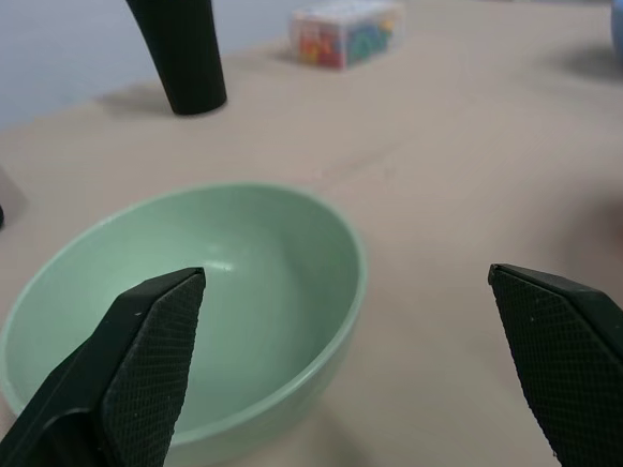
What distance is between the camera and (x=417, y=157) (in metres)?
0.336

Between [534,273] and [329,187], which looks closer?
[534,273]

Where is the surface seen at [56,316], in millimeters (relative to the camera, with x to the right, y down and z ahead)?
(-116, 38, 189)

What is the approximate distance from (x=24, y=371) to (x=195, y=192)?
0.117 metres

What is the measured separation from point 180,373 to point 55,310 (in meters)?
0.140

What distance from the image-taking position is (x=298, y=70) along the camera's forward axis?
564mm

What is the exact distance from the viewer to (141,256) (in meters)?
0.231

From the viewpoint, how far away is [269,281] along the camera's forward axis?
228 mm

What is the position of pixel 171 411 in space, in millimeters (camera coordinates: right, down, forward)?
(-26, 33, 77)

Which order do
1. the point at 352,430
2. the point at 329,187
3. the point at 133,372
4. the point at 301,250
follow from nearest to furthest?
the point at 133,372, the point at 352,430, the point at 301,250, the point at 329,187

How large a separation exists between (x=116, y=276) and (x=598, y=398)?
21.6 cm

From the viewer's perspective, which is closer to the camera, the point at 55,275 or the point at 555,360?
the point at 555,360

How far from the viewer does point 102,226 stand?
0.716ft

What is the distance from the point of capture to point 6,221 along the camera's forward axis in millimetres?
354

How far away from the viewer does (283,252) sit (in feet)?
0.737

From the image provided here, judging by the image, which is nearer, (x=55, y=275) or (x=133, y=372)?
(x=133, y=372)

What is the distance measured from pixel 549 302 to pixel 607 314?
10 mm

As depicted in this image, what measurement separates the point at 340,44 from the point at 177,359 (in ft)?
1.695

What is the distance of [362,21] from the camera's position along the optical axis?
1.780ft

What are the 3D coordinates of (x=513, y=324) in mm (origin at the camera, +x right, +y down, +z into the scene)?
(45, 20, 93)

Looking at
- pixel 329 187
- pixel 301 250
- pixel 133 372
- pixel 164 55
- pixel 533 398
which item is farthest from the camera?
pixel 164 55

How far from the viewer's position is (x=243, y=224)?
237 millimetres
